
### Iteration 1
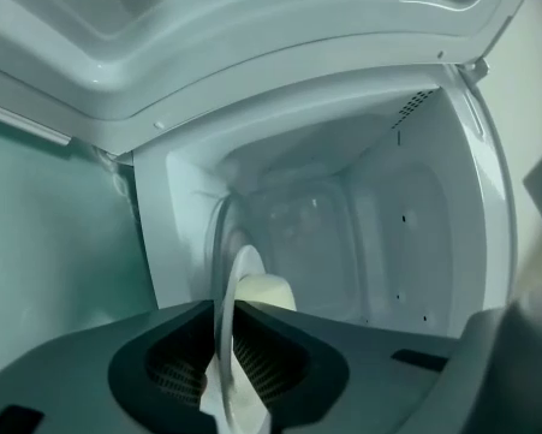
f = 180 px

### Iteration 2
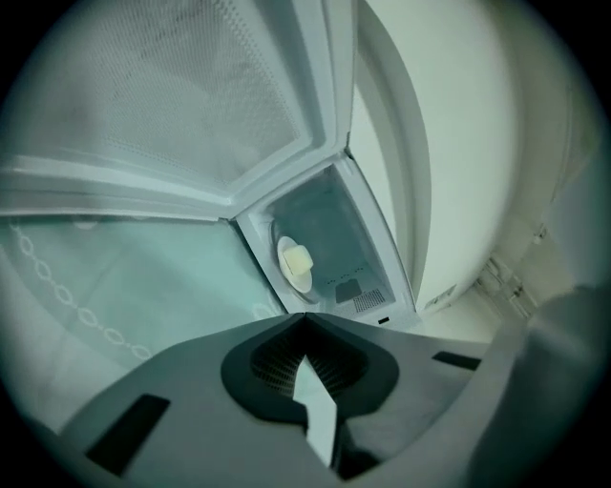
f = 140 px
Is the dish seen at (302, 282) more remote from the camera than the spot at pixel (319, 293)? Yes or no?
no
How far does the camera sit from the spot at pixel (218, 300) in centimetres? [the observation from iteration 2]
~17.9 cm
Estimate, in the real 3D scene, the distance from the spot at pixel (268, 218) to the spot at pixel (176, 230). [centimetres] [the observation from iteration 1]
~23.7 cm
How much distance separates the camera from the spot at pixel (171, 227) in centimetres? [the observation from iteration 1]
~9.6 cm
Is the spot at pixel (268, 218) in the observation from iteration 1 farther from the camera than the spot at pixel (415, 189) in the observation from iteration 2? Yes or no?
no
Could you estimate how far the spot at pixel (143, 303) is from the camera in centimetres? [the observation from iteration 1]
~10.4 cm
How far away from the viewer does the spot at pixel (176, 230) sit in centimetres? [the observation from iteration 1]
~9.6 cm
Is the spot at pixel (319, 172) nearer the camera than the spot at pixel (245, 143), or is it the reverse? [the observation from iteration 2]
the spot at pixel (245, 143)
